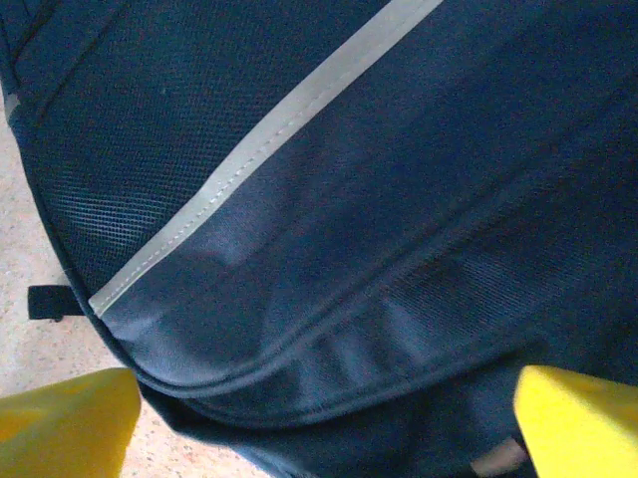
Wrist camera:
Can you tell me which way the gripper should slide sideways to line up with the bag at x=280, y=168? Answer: Left.
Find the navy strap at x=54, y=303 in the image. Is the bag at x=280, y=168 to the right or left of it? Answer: Right.
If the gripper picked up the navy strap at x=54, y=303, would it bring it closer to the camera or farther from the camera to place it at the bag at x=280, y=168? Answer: Closer.
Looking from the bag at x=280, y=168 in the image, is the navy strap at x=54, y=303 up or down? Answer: Down.
